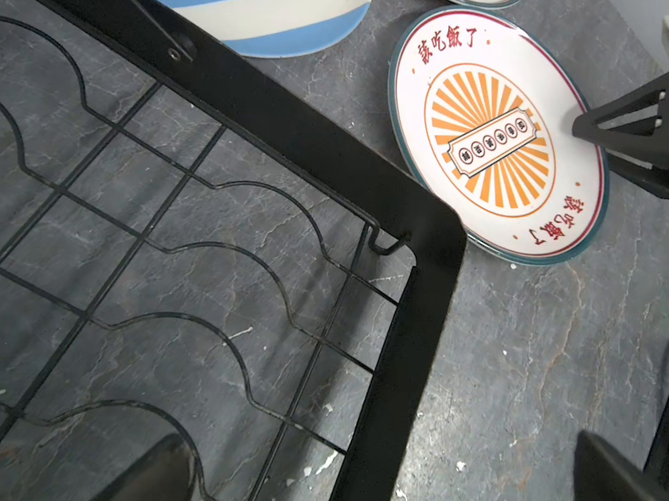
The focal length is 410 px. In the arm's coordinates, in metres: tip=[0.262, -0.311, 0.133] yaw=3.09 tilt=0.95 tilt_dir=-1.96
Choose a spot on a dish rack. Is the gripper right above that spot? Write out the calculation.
Dish rack: pixel (112, 255)
Spot straight below the gripper: (290, 425)
Offset right in the picture ≈ -0.084 m
Offset up in the picture ≈ 0.067 m
Picture right, in the arm's axes = (cos(yaw), sin(yaw)) = (cos(3.09), sin(3.09)) = (-0.999, 0.052)
Picture up, in the arm's axes = (-sin(yaw), cos(yaw)) = (-0.052, -0.999)
Move = offset right × picture right + offset up × picture up = -0.084 × (-0.999, 0.052) + 0.067 × (-0.052, -0.999) = (0.080, -0.071) m
Goal = tip + move = (0.262, -0.311) + (0.080, -0.071) = (0.342, -0.382) m
Distance to move = √(0.080² + (-0.071)²) = 0.107 m
Lined up (within 0.02 m)? 0.107 ≥ 0.02, so no
